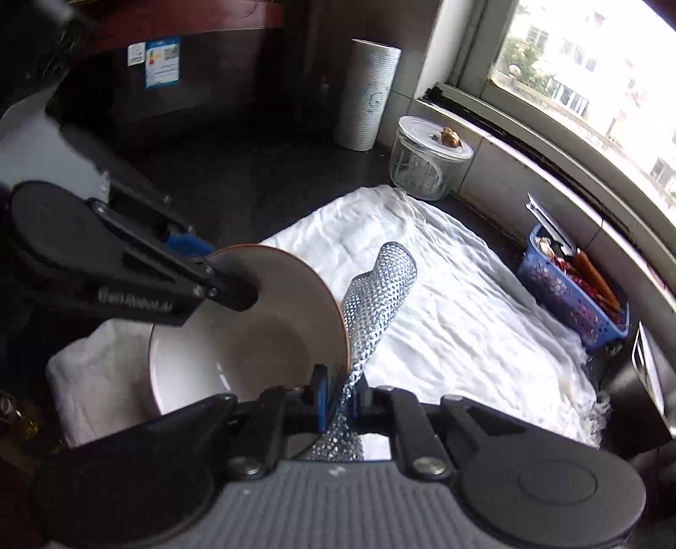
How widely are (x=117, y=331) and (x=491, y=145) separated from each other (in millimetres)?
468

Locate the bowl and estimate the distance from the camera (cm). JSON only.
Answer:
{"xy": [253, 338], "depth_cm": 16.1}

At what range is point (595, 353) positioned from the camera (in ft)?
0.926

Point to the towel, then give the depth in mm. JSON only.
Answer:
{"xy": [465, 317], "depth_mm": 271}

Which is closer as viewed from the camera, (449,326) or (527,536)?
(527,536)

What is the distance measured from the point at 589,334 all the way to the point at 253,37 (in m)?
0.571

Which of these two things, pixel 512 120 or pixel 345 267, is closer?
pixel 345 267

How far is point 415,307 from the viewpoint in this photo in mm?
268

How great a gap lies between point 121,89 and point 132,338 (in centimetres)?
30.2

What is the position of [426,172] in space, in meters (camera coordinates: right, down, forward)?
(0.109, -0.153, 0.353)

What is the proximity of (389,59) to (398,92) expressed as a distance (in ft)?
0.246

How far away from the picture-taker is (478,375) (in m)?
0.236

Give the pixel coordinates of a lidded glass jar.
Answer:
[427,169]

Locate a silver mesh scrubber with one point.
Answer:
(380, 296)

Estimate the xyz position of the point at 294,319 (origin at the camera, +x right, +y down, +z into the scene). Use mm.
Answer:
(-21, 10, 151)

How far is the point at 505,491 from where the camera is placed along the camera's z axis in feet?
0.146

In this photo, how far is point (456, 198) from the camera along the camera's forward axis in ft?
1.364

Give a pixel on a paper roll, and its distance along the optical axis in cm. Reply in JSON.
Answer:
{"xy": [368, 93], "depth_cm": 38.0}

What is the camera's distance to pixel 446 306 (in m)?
0.275

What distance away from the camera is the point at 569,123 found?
0.328 meters

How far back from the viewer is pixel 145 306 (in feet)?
0.318

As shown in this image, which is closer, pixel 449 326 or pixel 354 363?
pixel 354 363
